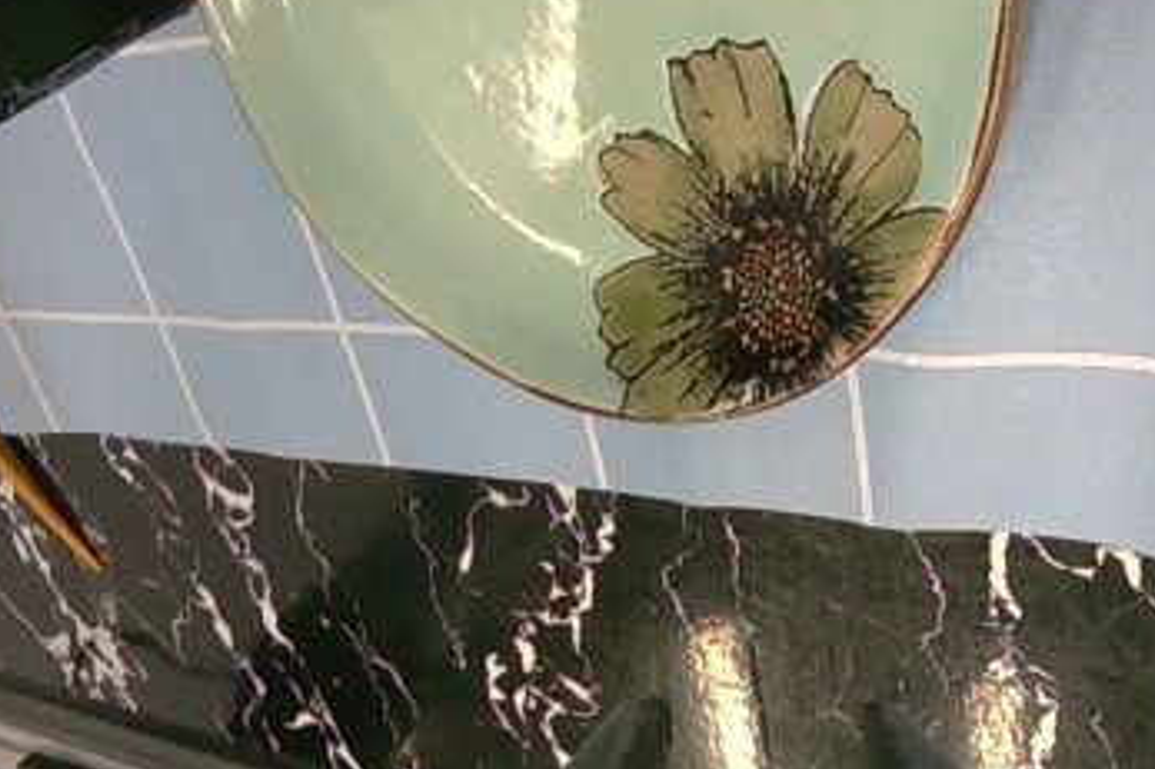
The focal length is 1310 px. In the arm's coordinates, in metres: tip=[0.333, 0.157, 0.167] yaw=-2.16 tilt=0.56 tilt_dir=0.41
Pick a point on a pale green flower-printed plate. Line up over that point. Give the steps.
Pale green flower-printed plate: at (617, 38)
Spot straight below the gripper: (1121, 272)
Offset right in the image ≈ -0.112 m
Offset up in the image ≈ 0.037 m
Image right, in the arm's axes = (cos(yaw), sin(yaw)) = (cos(-2.16), sin(-2.16)) = (-0.556, -0.831)
Image up, in the arm's axes = (-sin(yaw), cos(yaw)) = (0.831, -0.556)
Move = offset right × image right + offset up × image up = -0.112 × (-0.556, -0.831) + 0.037 × (0.831, -0.556) = (0.093, 0.073) m
Target = tip + move = (0.333, 0.157) + (0.093, 0.073) = (0.426, 0.230) m
Length of the move = √(0.093² + 0.073²) = 0.118 m
Lined up before moving (within 0.02 m)? 0.118 ≥ 0.02, so no
